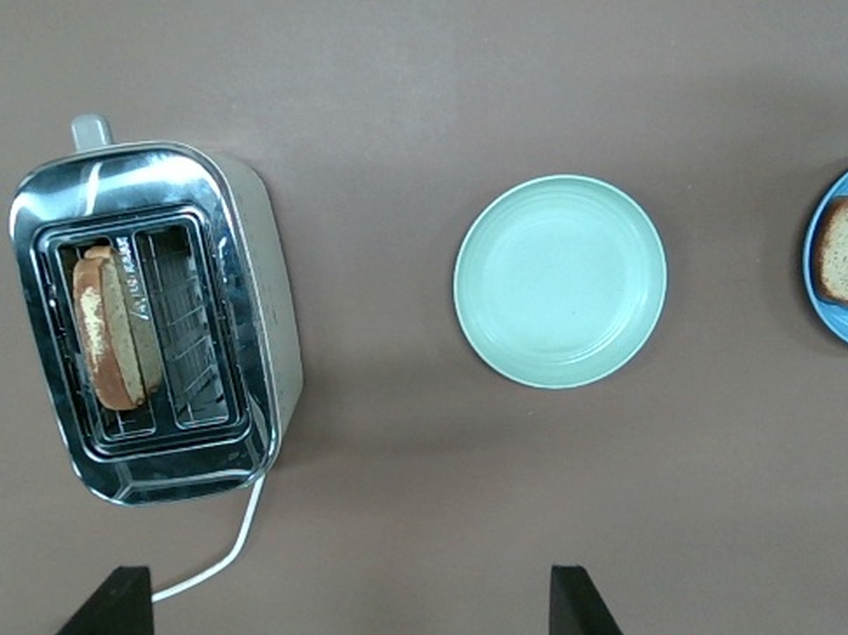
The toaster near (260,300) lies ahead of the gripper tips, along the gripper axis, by 12.3 inches.
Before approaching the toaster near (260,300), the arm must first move 3.3 inches to the left and 2.0 inches up.
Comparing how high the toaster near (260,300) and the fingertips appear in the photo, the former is higher.
